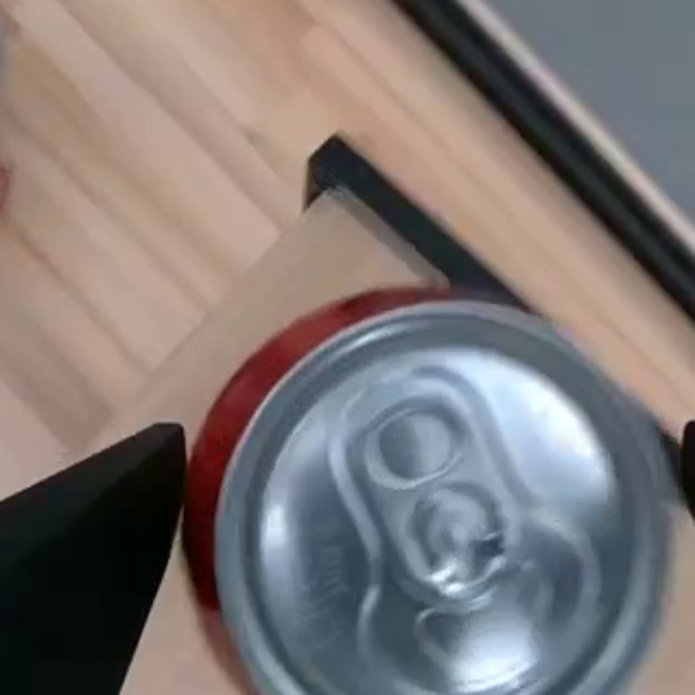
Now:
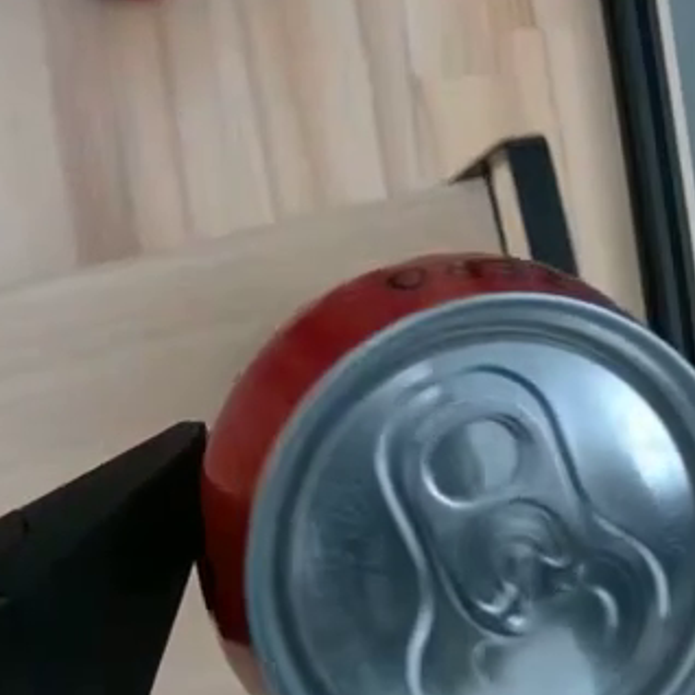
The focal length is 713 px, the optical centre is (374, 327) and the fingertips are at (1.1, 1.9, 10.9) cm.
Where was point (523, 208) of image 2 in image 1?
[366, 200]
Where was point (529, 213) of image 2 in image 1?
[373, 200]
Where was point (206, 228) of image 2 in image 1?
[154, 356]
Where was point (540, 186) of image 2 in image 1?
[368, 174]
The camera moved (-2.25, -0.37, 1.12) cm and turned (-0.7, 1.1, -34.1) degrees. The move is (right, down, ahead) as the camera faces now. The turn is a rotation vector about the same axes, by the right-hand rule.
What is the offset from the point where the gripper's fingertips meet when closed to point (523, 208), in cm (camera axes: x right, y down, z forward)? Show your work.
Same point in image 1: (366, 200)
Lens distortion: small
Without the rotation = (366, 200) rotated by (0.7, -1.1, 34.1) degrees = (428, 205)
Parallax in x = 428 - 523 = -95 px
Pixels from centre = 428 - 374 = 54 px
Depth = (focal length * move right - pixels from centre * move ahead) / parallax = (713 * (-2.25) - 54 * 1.12) / (-95) = (-1604.25 - 60.48) / (-95) = -1664.73 / (-95) = 17.5 cm
Right of the camera = (x - centre x) * depth / focal length = (523 - 374) * 17.5 / 713 = 3.7 cm
Down from the camera = (y - centre y) * depth / focal length = (208 - 327) * 17.5 / 713 = -2.9 cm
Offset = (right, down, depth) - fingertips = (3.7, -2.9, 17.5) - (1.1, 1.9, 10.9) = (2.6, -4.8, 6.6) cm
Would the fingertips close on that exact spot? no
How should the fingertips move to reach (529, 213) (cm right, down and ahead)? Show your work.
Same point in image 1: (373, 200)
Lens distortion: small
Without the rotation = (373, 200) rotated by (0.7, -1.1, 34.1) degrees = (434, 209)
Parallax in x = 434 - 529 = -95 px
Pixels from centre = 434 - 374 = 60 px
Depth = (focal length * move right - pixels from centre * move ahead) / parallax = (713 * (-2.25) - 60 * 1.12) / (-95) = (-1604.25 - 67.2) / (-95) = -1671.45 / (-95) = 17.6 cm
Right of the camera = (x - centre x) * depth / focal length = (529 - 374) * 17.6 / 713 = 3.8 cm
Down from the camera = (y - centre y) * depth / focal length = (213 - 327) * 17.6 / 713 = -2.8 cm
Offset = (right, down, depth) - fingertips = (3.8, -2.8, 17.6) - (1.1, 1.9, 10.9) = (2.7, -4.7, 6.7) cm
Would the fingertips close on that exact spot? no
